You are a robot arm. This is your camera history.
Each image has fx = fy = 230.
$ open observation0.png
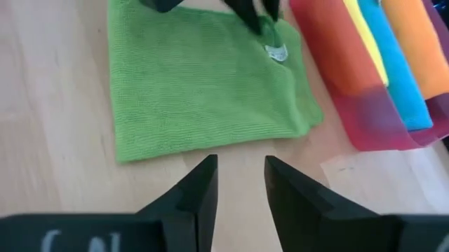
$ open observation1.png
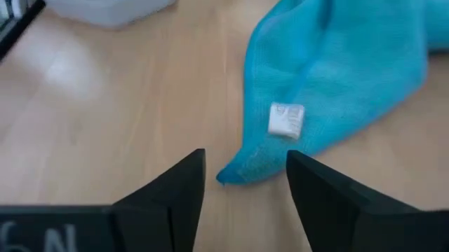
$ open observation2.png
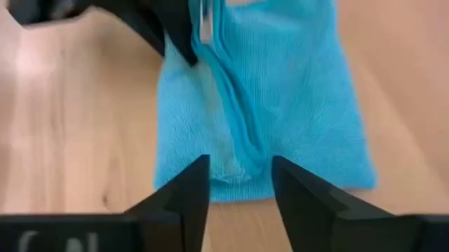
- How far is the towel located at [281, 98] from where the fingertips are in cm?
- ~6.1 cm
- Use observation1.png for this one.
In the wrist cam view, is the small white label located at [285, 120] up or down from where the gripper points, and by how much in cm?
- up 1.7 cm
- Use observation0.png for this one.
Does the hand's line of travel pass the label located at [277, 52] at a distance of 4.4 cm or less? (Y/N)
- N
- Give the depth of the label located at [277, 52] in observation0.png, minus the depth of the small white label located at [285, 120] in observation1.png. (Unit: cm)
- 15.6 cm
